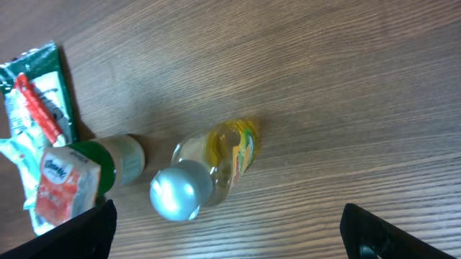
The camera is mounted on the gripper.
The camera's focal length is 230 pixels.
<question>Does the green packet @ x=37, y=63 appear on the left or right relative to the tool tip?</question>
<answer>Left</answer>
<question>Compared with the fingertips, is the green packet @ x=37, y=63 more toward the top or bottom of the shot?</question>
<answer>Top</answer>
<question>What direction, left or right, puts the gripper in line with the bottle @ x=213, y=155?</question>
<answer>Left</answer>
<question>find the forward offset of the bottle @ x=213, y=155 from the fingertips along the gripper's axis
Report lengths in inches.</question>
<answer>2.6 inches</answer>
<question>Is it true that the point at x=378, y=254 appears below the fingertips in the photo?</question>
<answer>Yes</answer>
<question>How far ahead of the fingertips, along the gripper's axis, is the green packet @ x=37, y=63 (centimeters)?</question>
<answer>28.2 centimeters</answer>
